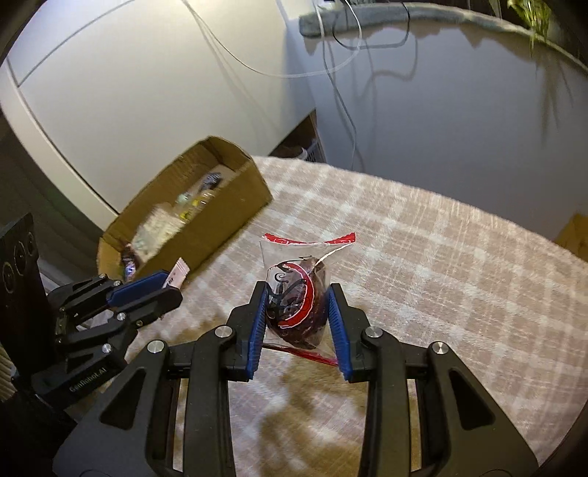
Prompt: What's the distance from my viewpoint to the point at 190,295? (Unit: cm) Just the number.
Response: 23.5

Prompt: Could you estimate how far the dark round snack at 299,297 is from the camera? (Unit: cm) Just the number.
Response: 10.1

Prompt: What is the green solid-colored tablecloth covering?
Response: The cloth is checkered beige and white, not solid green; it covers the table.

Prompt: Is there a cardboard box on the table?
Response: Yes, on the left.

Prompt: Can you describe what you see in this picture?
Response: A black gripper with blue-lined fingers is holding a clear package with red edges and dark contents over a table with a checkered cloth, with an open cardboard box of items and another robotic arm on the left.

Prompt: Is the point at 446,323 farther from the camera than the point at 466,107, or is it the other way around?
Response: point at 466,107

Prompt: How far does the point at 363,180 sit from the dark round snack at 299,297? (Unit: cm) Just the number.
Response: 19.4

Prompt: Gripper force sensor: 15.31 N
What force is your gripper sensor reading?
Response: 15.31 N

